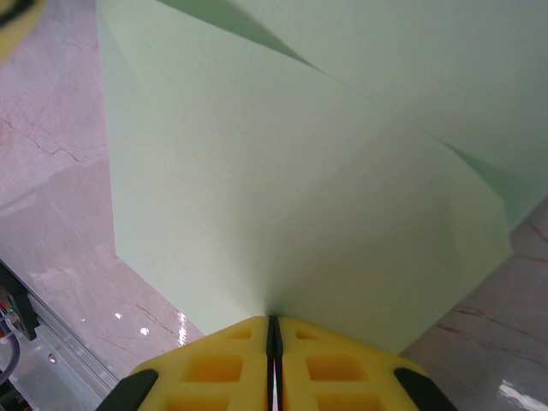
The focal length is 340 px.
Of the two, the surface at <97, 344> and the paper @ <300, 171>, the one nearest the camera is the paper @ <300, 171>.
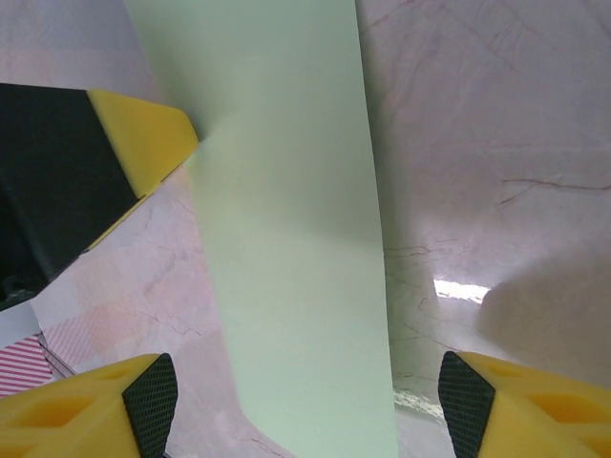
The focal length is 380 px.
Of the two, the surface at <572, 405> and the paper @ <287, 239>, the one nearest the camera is the surface at <572, 405>.
